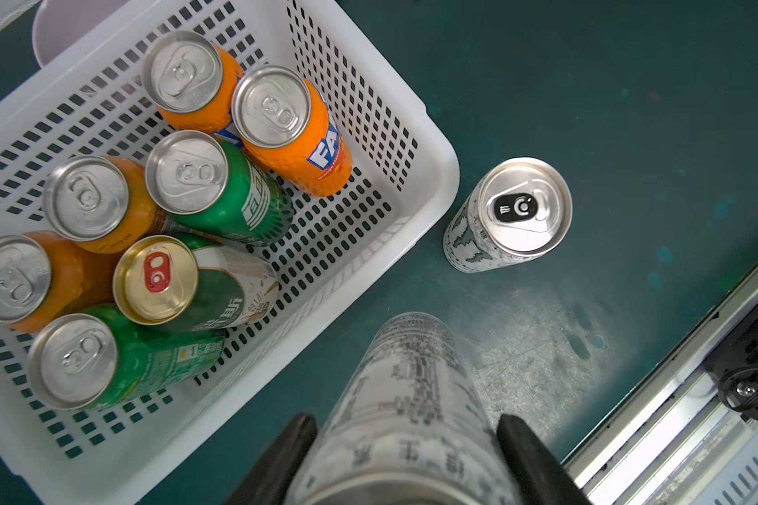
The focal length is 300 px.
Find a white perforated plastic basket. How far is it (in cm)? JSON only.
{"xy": [92, 460], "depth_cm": 21.5}
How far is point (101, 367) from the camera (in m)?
0.186
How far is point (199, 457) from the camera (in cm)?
29.6
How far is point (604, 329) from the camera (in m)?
0.311
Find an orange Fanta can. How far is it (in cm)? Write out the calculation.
Pixel: (287, 128)
Edges: (250, 154), (328, 112)
Span in the image = sqrt((328 - 250)**2 + (154 - 112)**2) = 89 px
Actual span ~ 6.1 cm
Depth = focal length * actual span / span in the image = 300 * 6.1 / 89 = 20.6 cm
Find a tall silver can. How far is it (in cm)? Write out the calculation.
Pixel: (509, 223)
Edges: (474, 188), (541, 255)
Span in the image = sqrt((541 - 474)**2 + (255 - 188)**2) = 95 px
Actual span ~ 5.2 cm
Depth = focal length * actual span / span in the image = 300 * 5.2 / 95 = 16.4 cm
